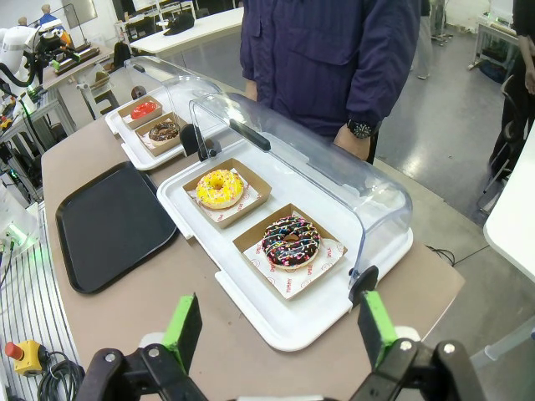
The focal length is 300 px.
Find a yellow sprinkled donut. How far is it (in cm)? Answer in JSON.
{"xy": [220, 188], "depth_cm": 58.3}
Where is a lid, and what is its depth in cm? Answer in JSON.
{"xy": [379, 202], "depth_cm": 33.4}
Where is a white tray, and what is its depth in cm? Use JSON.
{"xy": [288, 325], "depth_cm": 39.8}
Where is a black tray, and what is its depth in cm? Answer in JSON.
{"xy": [114, 223], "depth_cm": 60.8}
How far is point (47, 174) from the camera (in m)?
0.815
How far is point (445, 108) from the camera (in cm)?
198.5
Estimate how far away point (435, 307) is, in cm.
37.7
